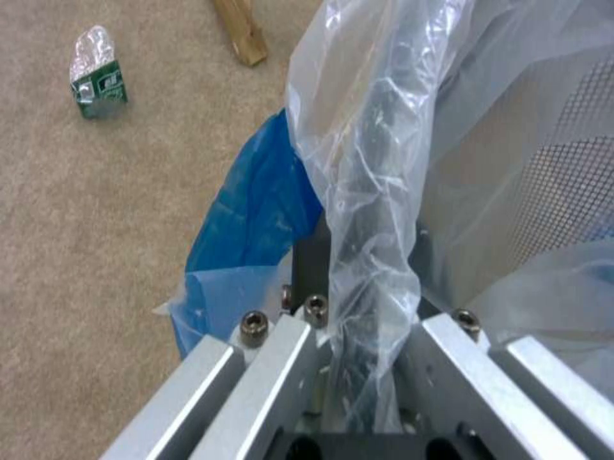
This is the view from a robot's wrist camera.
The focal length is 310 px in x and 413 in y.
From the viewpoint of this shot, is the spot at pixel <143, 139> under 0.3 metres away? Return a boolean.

False

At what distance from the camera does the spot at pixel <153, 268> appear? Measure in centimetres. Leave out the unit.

46.0

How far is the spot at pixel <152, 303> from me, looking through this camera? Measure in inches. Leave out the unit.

17.4

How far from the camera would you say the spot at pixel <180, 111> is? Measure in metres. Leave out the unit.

0.563

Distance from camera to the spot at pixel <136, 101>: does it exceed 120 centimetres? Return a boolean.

False

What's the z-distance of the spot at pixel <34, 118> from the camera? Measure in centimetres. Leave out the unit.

52.6

